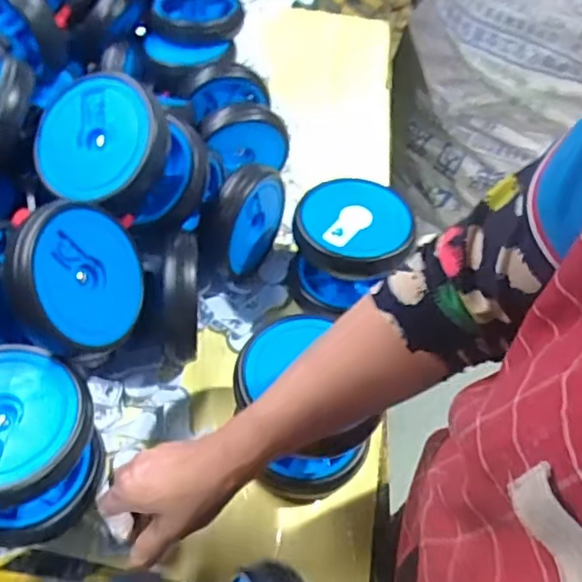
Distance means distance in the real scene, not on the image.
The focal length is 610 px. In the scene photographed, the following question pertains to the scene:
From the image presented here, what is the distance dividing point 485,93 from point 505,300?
0.954 meters

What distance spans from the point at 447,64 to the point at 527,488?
44.72 inches

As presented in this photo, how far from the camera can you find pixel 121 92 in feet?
1.829

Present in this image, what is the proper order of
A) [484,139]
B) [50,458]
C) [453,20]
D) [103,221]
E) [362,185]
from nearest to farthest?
[50,458] → [103,221] → [362,185] → [453,20] → [484,139]

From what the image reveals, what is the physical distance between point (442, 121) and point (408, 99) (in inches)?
3.67

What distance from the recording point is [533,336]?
31.1 cm

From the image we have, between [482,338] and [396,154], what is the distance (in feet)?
3.645

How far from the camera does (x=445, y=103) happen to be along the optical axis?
1.256 meters

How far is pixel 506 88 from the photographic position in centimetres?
115.6

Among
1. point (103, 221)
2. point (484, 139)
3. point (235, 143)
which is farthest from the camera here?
point (484, 139)

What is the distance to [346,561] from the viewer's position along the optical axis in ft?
1.769

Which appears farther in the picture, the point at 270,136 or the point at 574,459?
the point at 270,136

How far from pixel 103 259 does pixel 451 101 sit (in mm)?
938

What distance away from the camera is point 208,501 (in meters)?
0.435

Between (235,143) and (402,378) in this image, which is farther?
(235,143)

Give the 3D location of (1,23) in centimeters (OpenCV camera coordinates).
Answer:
(-33.3, -30.8, 69.1)

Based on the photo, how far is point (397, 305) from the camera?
39.0 centimetres

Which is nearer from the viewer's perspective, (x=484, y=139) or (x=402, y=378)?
(x=402, y=378)

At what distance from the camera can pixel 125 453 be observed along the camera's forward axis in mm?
579

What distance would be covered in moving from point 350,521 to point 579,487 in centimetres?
37.4

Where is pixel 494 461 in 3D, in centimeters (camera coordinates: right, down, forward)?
(8.8, 7.4, 26.6)

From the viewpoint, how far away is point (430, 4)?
121.6 cm

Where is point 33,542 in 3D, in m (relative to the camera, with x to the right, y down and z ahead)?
(-0.217, 0.212, 0.510)
